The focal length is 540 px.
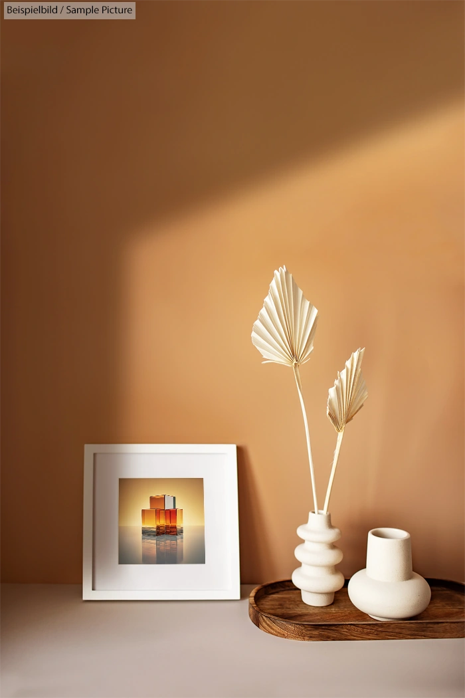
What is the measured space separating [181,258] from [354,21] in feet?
2.07

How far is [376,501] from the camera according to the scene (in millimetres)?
1150

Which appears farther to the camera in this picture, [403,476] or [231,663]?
[403,476]

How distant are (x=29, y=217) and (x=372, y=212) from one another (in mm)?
747

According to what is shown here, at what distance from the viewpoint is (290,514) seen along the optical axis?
116 centimetres

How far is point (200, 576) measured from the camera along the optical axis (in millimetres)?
1111

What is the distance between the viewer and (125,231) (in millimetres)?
1174

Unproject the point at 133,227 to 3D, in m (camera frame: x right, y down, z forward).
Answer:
(-0.22, -0.26, 1.17)

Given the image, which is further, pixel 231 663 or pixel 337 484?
pixel 337 484

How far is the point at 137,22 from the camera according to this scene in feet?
3.84

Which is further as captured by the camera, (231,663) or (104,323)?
(104,323)

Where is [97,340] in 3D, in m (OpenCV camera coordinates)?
(-0.29, -0.02, 1.17)

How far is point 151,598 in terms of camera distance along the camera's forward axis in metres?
1.10

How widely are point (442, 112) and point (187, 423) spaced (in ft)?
2.83

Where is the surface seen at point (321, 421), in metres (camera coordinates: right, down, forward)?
(0.19, 0.16, 1.16)

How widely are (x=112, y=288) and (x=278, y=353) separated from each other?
1.32 ft

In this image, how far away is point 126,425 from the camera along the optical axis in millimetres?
1167

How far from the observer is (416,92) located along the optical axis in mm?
1152

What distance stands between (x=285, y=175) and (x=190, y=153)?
21 centimetres

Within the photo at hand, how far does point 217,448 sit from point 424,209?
68cm

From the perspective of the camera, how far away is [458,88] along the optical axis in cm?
115
